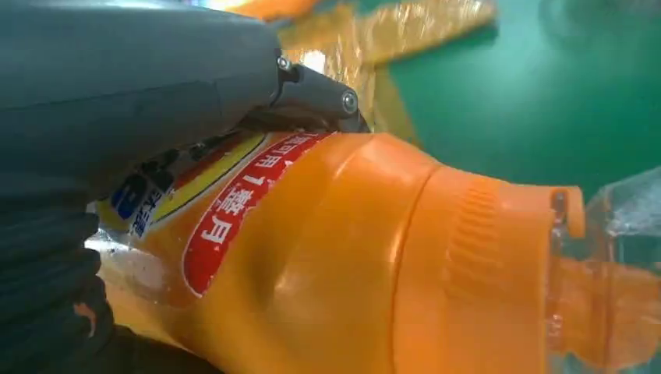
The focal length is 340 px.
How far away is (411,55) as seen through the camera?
28.9 centimetres

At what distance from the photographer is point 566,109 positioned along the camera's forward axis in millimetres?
173

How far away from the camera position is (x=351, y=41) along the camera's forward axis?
1.102 feet

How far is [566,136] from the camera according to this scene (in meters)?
0.16

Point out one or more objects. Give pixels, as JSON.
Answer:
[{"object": "bottle", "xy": [351, 257]}]

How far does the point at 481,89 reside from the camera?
0.21m

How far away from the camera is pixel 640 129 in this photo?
0.485 feet
